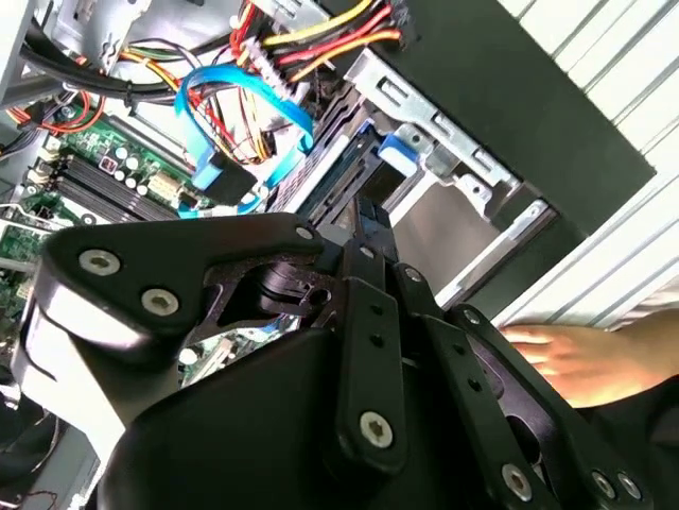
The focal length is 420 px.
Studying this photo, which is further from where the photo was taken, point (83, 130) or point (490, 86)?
point (83, 130)

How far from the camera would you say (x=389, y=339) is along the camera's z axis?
87mm

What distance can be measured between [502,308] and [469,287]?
0.061 feet

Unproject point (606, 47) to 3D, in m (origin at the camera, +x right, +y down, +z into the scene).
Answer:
(0.195, -0.149, 0.301)

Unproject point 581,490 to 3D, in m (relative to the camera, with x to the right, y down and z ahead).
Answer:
(0.046, 0.045, 0.079)

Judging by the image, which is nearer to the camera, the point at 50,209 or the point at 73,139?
the point at 73,139

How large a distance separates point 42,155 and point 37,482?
0.794 feet

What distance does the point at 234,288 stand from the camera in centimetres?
10.8

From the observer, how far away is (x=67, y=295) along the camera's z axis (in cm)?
6.5

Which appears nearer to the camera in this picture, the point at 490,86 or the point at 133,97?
the point at 490,86

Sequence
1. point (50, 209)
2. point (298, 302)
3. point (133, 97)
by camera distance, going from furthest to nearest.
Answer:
point (50, 209) > point (133, 97) > point (298, 302)

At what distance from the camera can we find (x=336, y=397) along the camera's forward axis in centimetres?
6.8

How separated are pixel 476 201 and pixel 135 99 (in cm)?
20.8

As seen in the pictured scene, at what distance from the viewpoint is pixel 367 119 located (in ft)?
0.578

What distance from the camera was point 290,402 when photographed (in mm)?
71

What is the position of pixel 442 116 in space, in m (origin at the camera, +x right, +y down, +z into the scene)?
(0.039, -0.050, 0.154)

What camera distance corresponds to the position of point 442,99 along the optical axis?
0.146m

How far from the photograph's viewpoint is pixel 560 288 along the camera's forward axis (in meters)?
0.404

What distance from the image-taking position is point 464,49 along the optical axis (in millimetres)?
138

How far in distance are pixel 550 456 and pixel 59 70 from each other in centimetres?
26.5

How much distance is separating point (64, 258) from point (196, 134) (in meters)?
0.075

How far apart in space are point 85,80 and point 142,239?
20.1 centimetres

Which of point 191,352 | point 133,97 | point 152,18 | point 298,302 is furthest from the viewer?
point 191,352
